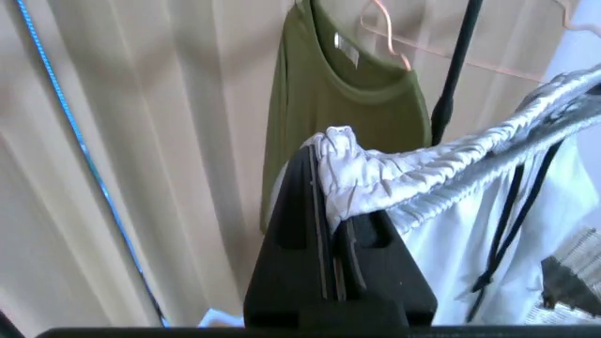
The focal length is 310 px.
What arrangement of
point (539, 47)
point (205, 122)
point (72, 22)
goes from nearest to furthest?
point (72, 22) < point (205, 122) < point (539, 47)

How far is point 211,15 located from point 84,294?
59.8 centimetres

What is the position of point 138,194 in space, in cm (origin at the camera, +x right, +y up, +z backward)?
(-29.3, -4.9, -55.4)

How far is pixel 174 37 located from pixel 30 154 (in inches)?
10.39

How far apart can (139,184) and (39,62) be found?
0.767 ft

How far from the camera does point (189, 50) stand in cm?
46.7

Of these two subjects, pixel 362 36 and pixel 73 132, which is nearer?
pixel 73 132

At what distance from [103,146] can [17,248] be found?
0.789ft

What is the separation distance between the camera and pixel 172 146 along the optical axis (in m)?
0.531

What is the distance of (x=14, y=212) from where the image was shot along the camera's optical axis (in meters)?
0.479

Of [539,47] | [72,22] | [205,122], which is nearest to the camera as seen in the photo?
[72,22]

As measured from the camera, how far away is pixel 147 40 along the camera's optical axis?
1.420 feet

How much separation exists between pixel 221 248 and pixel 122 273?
20.6 centimetres

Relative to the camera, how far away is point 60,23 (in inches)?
15.13

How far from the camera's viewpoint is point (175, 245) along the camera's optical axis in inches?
26.07

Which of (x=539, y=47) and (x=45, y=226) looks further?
(x=539, y=47)

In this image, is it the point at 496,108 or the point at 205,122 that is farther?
the point at 496,108

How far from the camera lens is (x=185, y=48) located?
0.462m

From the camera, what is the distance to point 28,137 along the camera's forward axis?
41.7 cm

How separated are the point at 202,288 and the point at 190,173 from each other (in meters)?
0.365

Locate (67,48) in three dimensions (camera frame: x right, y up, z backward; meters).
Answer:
(-0.306, 0.157, -0.399)

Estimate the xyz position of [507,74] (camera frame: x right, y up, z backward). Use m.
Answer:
(0.562, 0.253, -0.827)

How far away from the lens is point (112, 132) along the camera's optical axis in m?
0.480
